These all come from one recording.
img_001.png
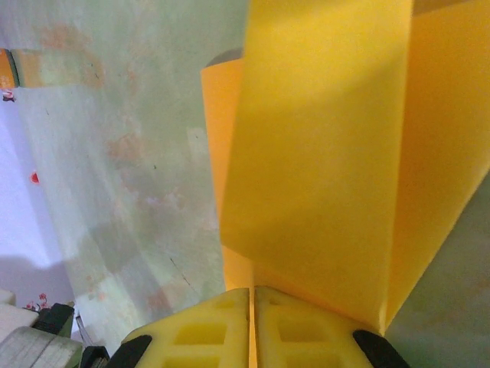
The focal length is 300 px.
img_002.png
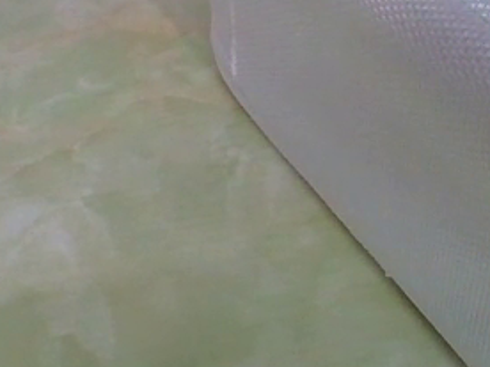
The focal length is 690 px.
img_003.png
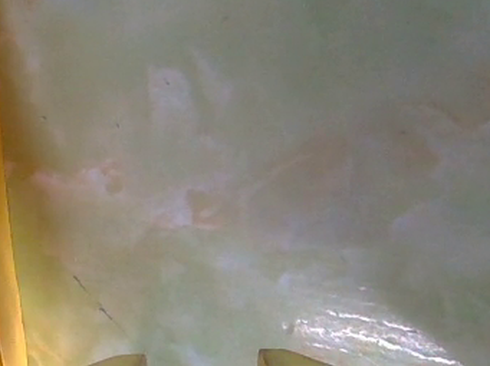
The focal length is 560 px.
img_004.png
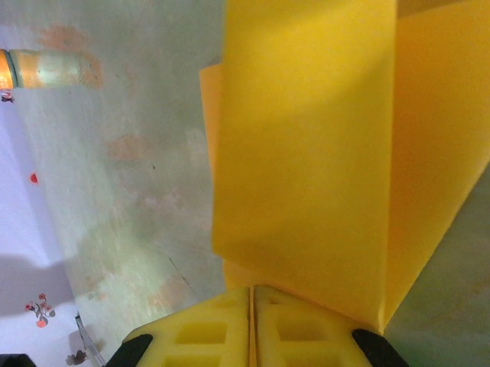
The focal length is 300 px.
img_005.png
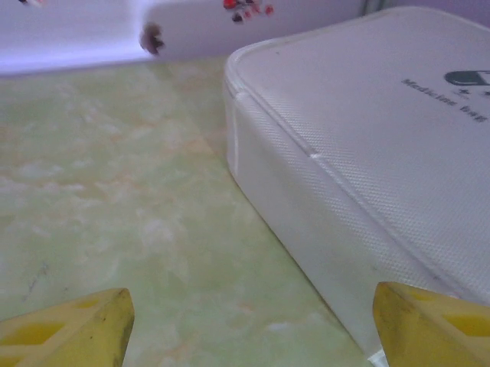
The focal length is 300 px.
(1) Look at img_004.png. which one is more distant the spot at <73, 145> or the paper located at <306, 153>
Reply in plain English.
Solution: It would be the spot at <73, 145>.
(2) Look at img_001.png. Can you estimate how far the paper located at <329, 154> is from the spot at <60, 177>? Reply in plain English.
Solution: roughly 14.8 inches
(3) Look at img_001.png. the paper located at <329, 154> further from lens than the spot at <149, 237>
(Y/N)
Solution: N
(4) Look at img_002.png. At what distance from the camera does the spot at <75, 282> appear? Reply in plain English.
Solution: The depth is 7.4 inches.
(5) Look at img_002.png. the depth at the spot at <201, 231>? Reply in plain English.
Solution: Around 7.7 inches.
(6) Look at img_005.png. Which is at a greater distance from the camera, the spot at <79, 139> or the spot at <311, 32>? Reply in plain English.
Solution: The spot at <79, 139>, by depth.
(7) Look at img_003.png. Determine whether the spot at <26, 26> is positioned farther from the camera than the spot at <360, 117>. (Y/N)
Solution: Y
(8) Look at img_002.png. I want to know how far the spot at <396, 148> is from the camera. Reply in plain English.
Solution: 5.7 inches or so.
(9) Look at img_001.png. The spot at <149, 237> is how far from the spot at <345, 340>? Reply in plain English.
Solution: 5.1 inches or so.
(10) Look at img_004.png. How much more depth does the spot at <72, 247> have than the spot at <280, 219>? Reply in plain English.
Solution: Depth difference is 12.8 inches.
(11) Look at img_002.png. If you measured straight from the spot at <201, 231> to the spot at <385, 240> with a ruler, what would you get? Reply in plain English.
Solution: Roughly 2.1 inches.
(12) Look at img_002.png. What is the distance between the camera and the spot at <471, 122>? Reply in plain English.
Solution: Approximately 4.6 inches.
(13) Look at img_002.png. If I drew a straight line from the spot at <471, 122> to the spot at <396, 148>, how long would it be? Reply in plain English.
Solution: Looks like 1.1 inches.
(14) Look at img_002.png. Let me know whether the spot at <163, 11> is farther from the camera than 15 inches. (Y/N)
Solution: N
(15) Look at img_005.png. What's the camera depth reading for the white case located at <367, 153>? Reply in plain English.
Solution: Depth: 5.7 inches.
